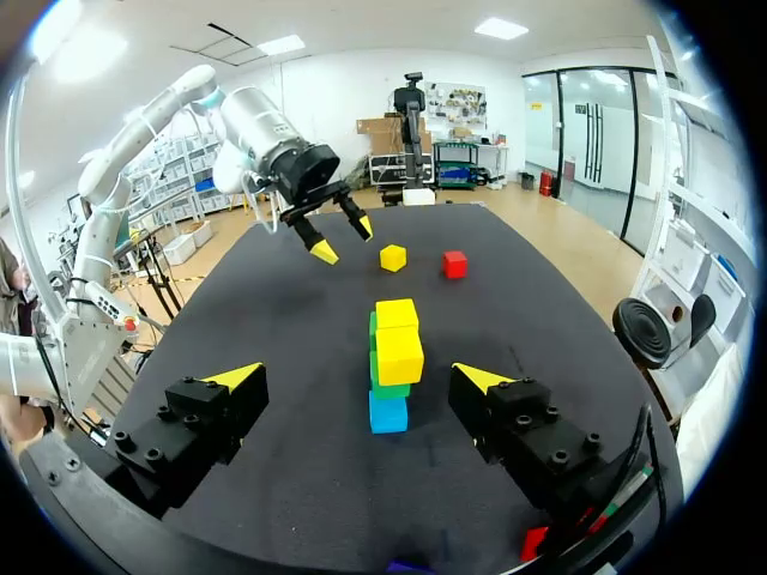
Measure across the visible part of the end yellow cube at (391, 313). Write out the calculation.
Real size ~ 3.1 cm
Opposite edges: (375, 314), (416, 313)
Apparent size = sqrt((416 - 375)**2 + (314 - 313)**2) = 41 px
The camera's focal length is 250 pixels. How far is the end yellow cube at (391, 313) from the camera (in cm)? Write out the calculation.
Distance = focal length * real size / apparent size = 250 * 3.1 / 41 = 18.9 cm
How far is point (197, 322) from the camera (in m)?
0.332
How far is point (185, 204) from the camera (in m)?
3.714
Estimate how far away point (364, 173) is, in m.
3.830
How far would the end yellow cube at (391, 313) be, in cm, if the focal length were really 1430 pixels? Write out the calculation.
Distance = focal length * real size / apparent size = 1430 * 3.1 / 41 = 108.1 cm
